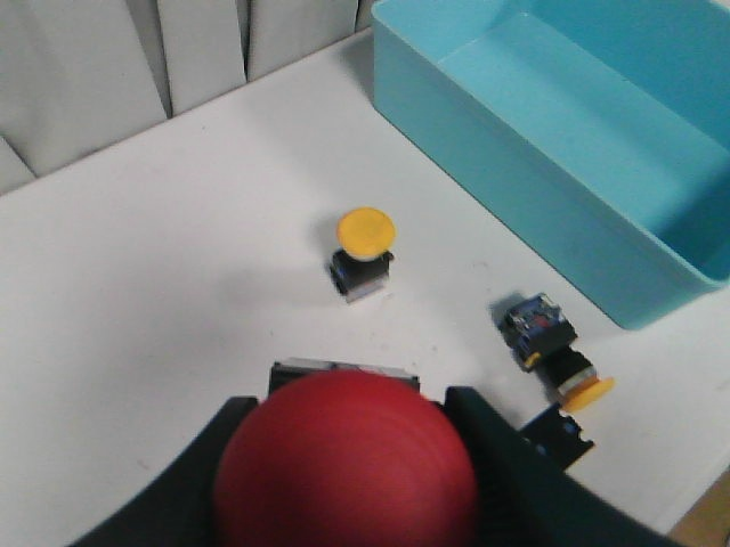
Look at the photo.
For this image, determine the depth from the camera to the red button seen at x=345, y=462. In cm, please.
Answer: 8.1
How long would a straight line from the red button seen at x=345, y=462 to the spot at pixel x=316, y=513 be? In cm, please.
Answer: 0.8
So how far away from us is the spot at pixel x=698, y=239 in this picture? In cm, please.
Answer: 47.1
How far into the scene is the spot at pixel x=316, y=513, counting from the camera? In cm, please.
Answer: 7.8
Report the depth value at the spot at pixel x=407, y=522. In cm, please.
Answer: 8.0
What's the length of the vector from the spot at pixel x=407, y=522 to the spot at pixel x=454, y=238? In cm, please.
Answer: 39.8
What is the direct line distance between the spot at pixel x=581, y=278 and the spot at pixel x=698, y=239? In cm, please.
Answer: 11.7
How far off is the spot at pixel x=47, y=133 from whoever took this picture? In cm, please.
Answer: 44.4
